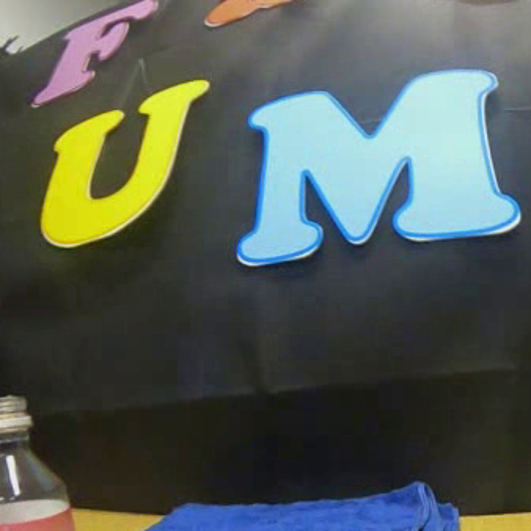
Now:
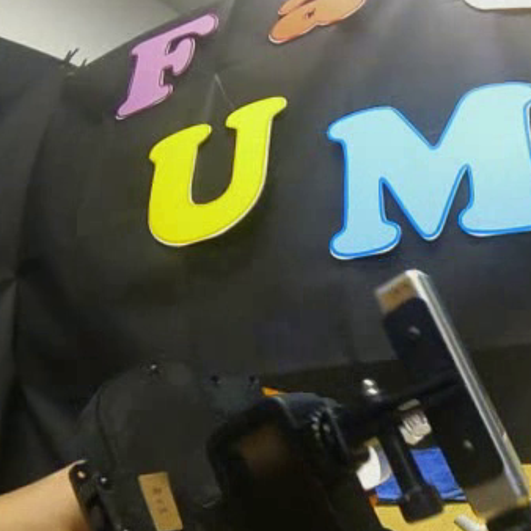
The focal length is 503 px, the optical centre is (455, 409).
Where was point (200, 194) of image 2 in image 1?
[98, 187]
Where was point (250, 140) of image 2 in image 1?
[162, 127]
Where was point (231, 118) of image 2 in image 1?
[146, 103]
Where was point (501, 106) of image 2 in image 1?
[453, 94]
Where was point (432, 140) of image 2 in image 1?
[369, 129]
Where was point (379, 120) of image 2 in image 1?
[310, 106]
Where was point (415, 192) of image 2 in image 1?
[343, 188]
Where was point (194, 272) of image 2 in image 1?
[85, 278]
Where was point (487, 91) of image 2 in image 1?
[438, 78]
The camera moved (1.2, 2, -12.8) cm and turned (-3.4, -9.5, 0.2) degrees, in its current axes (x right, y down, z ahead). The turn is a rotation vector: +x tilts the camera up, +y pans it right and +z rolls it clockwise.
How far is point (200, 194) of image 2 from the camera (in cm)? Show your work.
Match in image 1: (98, 187)
Lens distortion: too large to triangulate
Depth ~ 72.2 cm
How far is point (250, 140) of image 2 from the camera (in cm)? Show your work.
Match in image 1: (162, 127)
Lens distortion: too large to triangulate
Depth ~ 71.1 cm
